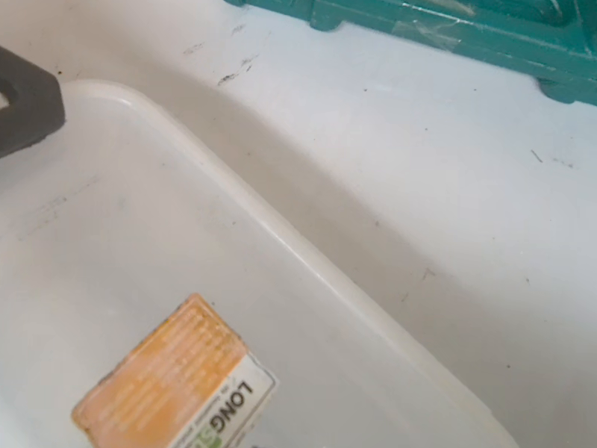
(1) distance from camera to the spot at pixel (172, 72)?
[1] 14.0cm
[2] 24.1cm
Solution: 2
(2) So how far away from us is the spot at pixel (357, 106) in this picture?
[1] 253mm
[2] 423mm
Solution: 1
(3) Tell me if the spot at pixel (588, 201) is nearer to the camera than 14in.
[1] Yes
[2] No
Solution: 1
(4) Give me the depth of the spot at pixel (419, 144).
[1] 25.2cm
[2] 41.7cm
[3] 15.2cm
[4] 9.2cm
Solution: 1
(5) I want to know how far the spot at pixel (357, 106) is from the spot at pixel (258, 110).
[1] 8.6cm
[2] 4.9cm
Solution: 2
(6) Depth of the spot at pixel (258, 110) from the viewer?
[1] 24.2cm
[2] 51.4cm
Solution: 1
